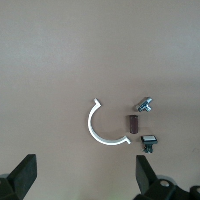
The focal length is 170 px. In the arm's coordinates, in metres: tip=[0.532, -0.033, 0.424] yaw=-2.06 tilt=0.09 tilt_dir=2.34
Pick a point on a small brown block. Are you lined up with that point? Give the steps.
Small brown block: pixel (133, 124)
Where the gripper would land: (97, 97)
Offset right in the picture ≈ 0.122 m
Offset up in the picture ≈ -0.093 m
Picture right, in the arm's axes = (cos(yaw), sin(yaw)) = (cos(-2.06), sin(-2.06)) = (-0.470, -0.883)
Picture up, in the arm's axes = (-sin(yaw), cos(yaw)) = (0.883, -0.470)
Move = offset right × picture right + offset up × picture up = 0.122 × (-0.470, -0.883) + (-0.093) × (0.883, -0.470) = (-0.139, -0.064) m
New position = tip + move = (0.532, -0.033) + (-0.139, -0.064) = (0.393, -0.097) m
Distance to move = √((-0.139)² + (-0.064)²) = 0.153 m
Lined up (within 0.02 m)? 0.153 ≥ 0.02, so no
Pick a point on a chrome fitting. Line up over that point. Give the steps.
Chrome fitting: pixel (144, 105)
Where the gripper would land: (97, 97)
Offset right in the picture ≈ 0.163 m
Offset up in the picture ≈ -0.027 m
Picture right, in the arm's axes = (cos(yaw), sin(yaw)) = (cos(-2.06), sin(-2.06)) = (-0.470, -0.883)
Picture up, in the arm's axes = (-sin(yaw), cos(yaw)) = (0.883, -0.470)
Move = offset right × picture right + offset up × picture up = 0.163 × (-0.470, -0.883) + (-0.027) × (0.883, -0.470) = (-0.100, -0.131) m
New position = tip + move = (0.532, -0.033) + (-0.100, -0.131) = (0.432, -0.164) m
Distance to move = √((-0.100)² + (-0.131)²) = 0.165 m
Already lined up (within 0.02 m)? 0.165 ≥ 0.02, so no
